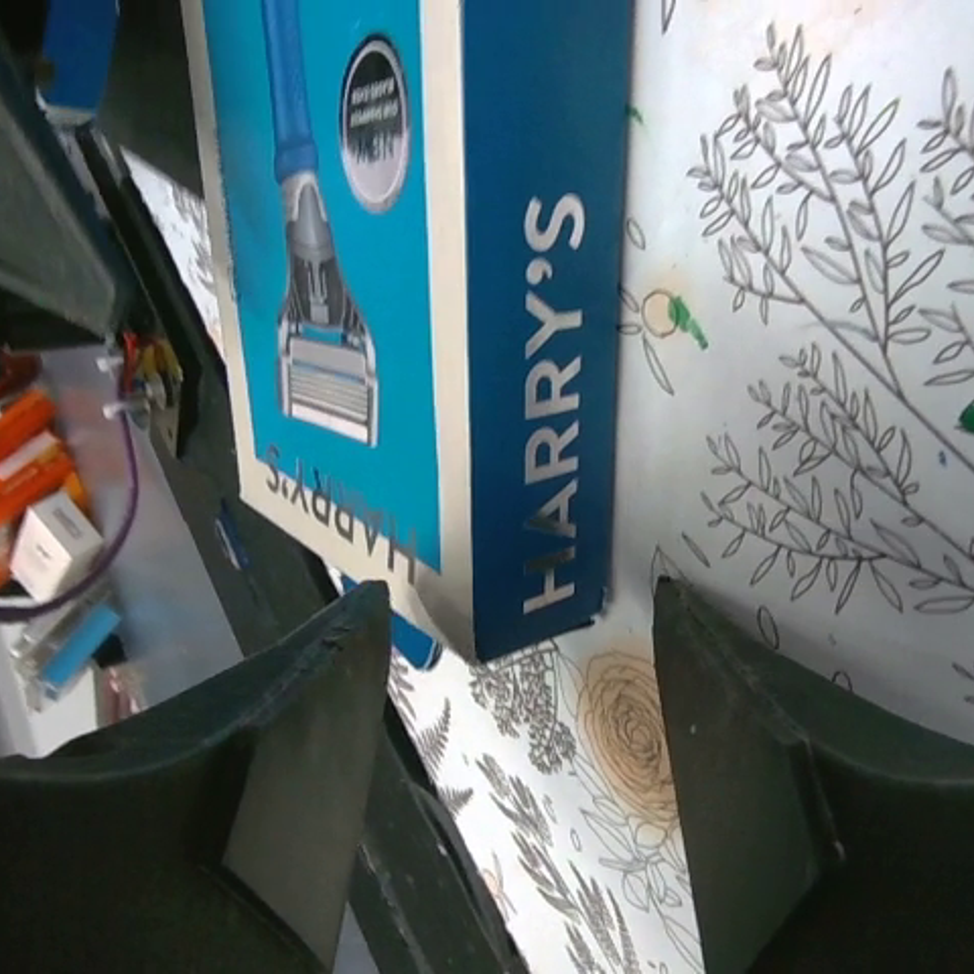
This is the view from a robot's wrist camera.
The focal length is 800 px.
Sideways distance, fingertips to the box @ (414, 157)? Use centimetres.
left: 1.7 centimeters

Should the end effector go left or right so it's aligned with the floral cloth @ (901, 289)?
right

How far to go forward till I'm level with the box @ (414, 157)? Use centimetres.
around 4.2 centimeters

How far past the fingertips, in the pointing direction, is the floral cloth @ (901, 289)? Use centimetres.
around 0.8 centimeters

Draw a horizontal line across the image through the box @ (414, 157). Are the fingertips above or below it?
below

